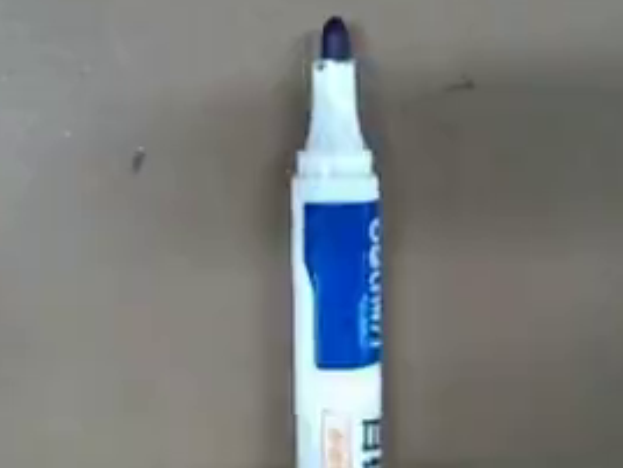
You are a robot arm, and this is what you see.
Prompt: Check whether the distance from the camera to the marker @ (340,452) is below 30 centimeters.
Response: Yes

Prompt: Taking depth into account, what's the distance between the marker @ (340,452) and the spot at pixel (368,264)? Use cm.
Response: 3.2

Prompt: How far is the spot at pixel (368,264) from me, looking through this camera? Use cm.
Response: 15.1

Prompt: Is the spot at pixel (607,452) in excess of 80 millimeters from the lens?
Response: Yes

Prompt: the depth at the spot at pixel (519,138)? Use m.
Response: 0.160

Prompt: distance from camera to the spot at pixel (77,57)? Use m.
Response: 0.160

